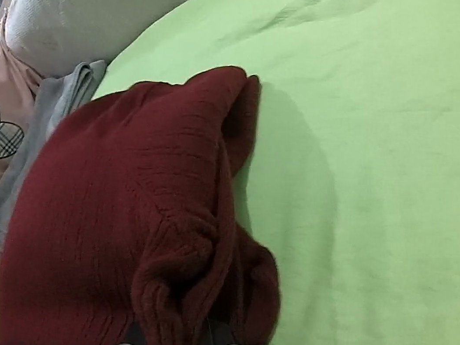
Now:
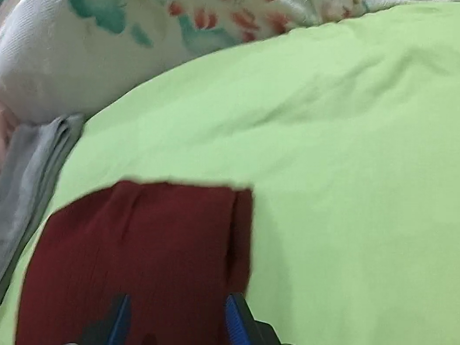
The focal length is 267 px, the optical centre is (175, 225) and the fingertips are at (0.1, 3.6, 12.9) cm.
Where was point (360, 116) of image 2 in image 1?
[363, 11]
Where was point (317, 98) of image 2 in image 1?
[320, 0]
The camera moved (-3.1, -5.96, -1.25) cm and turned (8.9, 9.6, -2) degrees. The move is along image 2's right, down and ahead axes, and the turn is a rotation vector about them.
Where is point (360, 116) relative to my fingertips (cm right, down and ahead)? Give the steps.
In image 1: (363, 11)
Lens distortion: too large to triangulate
Depth ≈ 20.4 cm
Right of the camera ≈ 18.5 cm
Down from the camera ≈ -10.9 cm
Offset = (right, down, depth) - fingertips = (18.5, -10.9, 20.4) - (0.1, 3.6, 12.9) = (18.4, -14.5, 7.5) cm
Is that point where the fingertips would close? no
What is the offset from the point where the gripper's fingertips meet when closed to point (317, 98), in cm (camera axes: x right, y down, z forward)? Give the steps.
In image 1: (320, 0)
Lens distortion: too large to triangulate
Depth ≈ 24.0 cm
Right of the camera ≈ 15.7 cm
Down from the camera ≈ -14.0 cm
Offset = (right, down, depth) - fingertips = (15.7, -14.0, 24.0) - (0.1, 3.6, 12.9) = (15.6, -17.6, 11.1) cm
Is that point where the fingertips would close? no
